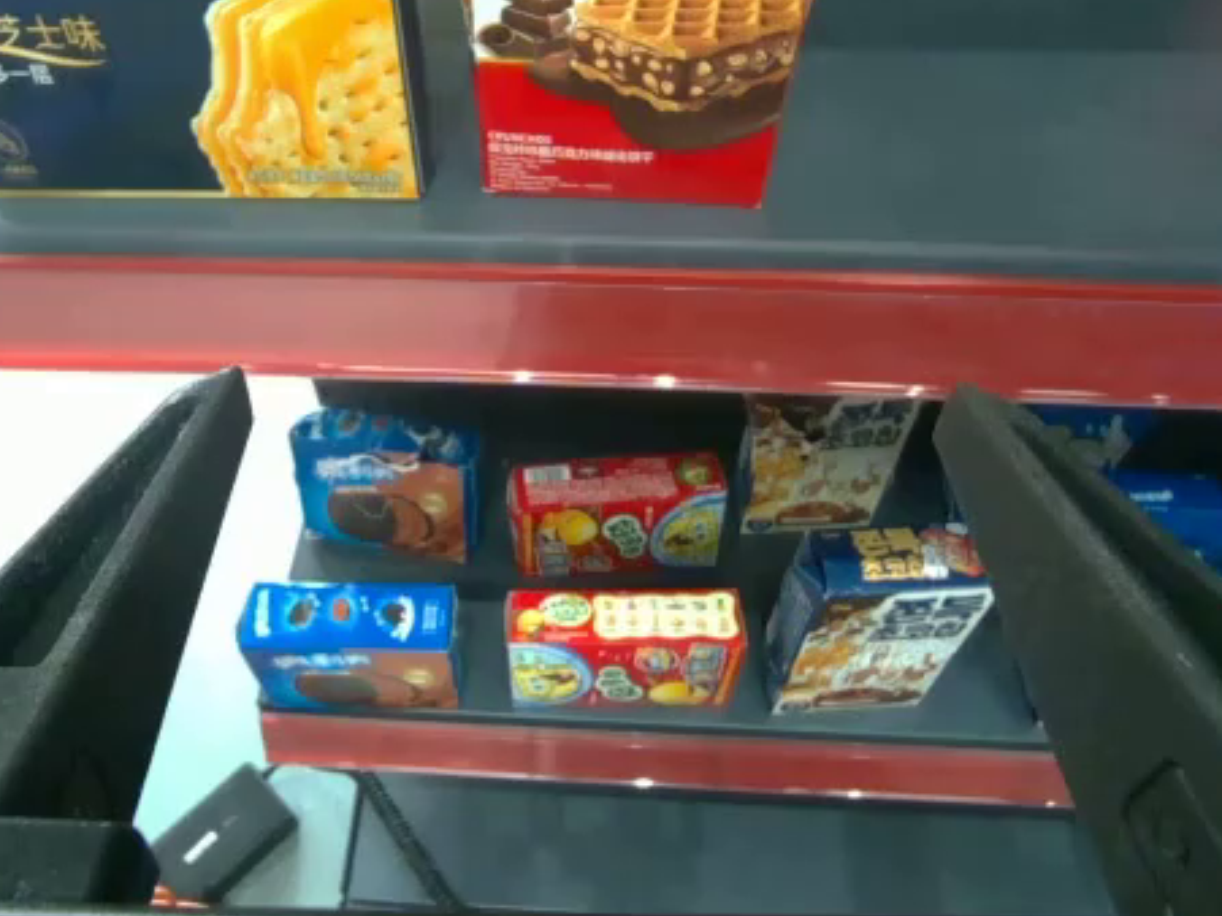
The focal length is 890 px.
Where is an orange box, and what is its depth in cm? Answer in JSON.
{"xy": [611, 646], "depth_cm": 53.4}
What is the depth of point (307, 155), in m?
0.294
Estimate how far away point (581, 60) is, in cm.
26.6
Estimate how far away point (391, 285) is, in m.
0.289
